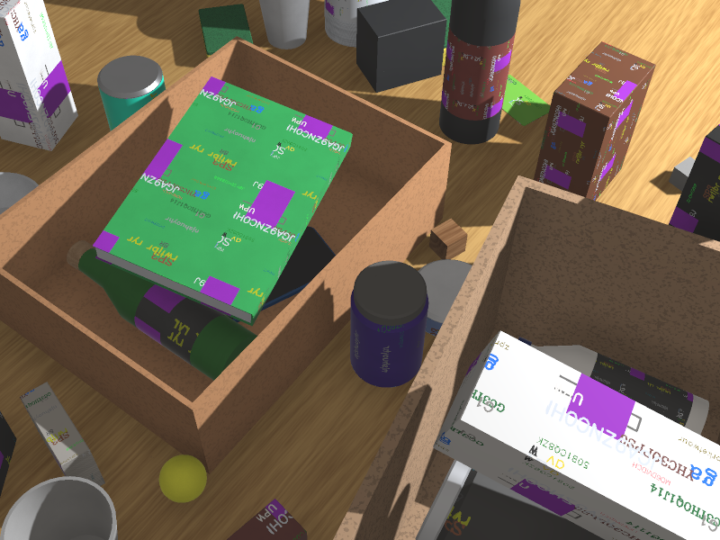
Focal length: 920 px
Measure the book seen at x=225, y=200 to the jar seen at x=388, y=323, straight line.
0.215m.

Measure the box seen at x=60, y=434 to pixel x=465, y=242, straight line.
0.470m.

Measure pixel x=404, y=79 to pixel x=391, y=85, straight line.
0.018m.

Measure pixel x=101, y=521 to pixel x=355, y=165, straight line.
0.502m.

